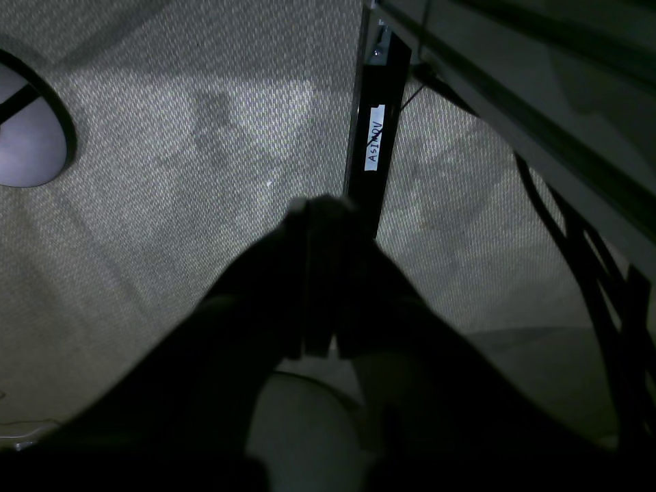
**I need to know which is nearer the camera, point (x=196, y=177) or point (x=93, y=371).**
point (x=196, y=177)

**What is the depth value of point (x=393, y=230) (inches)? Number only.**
27

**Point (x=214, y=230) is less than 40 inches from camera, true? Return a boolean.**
True

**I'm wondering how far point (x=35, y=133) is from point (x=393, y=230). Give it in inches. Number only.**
23

